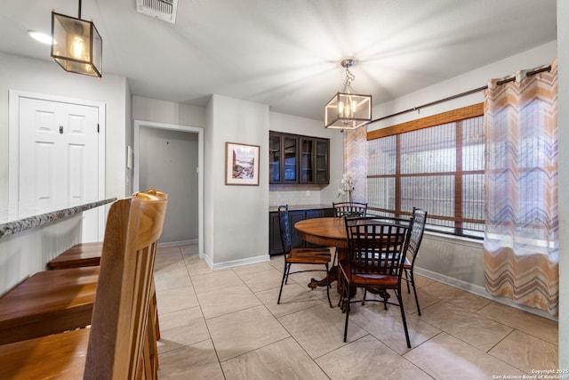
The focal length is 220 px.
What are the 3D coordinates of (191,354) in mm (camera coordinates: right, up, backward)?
(-686, -1215, -1626)

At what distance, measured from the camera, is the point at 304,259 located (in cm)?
235

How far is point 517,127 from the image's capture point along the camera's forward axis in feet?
7.17

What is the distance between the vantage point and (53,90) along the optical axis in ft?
8.06

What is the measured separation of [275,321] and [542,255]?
2.55 m

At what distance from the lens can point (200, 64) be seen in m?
2.48

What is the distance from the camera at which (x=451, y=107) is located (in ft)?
9.27

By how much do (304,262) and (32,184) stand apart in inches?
119

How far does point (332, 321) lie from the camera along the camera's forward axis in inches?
79.0

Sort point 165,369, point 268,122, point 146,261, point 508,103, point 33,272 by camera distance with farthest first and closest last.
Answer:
point 268,122 → point 508,103 → point 165,369 → point 33,272 → point 146,261

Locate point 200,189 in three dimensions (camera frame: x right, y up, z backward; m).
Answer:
(-1.47, 0.02, -3.85)

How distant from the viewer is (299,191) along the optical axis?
4723 millimetres

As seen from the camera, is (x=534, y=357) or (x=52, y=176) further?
(x=52, y=176)

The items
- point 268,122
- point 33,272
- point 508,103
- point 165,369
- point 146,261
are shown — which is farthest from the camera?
point 268,122

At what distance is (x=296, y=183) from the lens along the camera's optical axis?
4.34m

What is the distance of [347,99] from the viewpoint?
2295mm

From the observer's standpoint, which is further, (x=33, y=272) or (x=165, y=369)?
(x=165, y=369)

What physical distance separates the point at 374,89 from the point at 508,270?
8.63 feet

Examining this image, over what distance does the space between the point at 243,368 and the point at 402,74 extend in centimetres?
338

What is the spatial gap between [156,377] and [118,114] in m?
2.81

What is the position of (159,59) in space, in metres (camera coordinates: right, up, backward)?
(-1.35, 1.41, -2.38)

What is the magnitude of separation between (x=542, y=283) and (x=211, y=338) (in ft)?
9.94

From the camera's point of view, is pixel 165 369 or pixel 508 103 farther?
pixel 508 103
